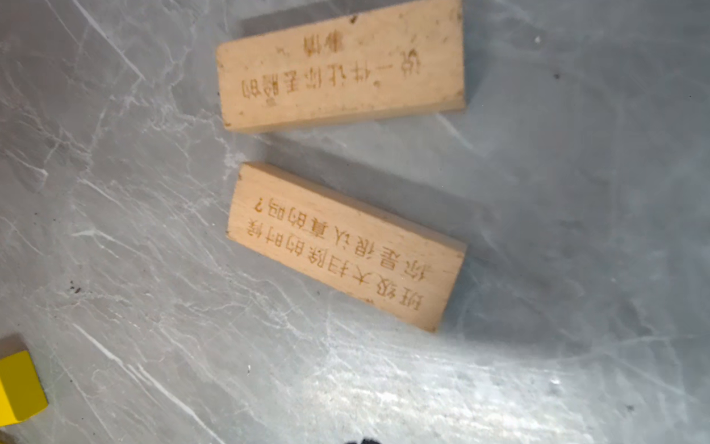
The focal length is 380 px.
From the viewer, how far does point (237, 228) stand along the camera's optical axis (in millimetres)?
128

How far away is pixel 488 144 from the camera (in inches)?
4.43

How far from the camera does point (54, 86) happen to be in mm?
167

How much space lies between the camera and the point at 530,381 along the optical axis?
0.116 meters

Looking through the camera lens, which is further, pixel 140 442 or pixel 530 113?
pixel 140 442

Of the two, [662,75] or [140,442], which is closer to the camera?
[662,75]

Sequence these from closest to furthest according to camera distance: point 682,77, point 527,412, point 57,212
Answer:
point 682,77 < point 527,412 < point 57,212

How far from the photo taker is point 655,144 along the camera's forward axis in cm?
9.9

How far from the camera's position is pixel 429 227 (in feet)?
0.398

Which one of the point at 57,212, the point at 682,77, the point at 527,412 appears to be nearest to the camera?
the point at 682,77

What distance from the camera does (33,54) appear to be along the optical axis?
6.67 inches

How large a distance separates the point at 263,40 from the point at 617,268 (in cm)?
11.9

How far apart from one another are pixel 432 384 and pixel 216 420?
0.096 m

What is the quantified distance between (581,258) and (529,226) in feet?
0.055

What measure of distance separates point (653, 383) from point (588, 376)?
0.053 ft

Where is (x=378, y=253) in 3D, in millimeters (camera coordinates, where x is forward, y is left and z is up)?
(113, -7, -9)

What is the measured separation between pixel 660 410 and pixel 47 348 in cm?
25.6

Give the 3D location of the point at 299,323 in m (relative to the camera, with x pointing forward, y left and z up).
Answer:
(0.141, 0.021, -0.036)

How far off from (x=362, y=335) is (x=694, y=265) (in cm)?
9.8

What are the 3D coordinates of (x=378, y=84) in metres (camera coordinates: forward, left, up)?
(0.107, -0.006, 0.035)

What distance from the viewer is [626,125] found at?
10.1 centimetres

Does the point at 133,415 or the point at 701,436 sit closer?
the point at 701,436

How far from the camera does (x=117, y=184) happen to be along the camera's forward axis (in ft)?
0.533
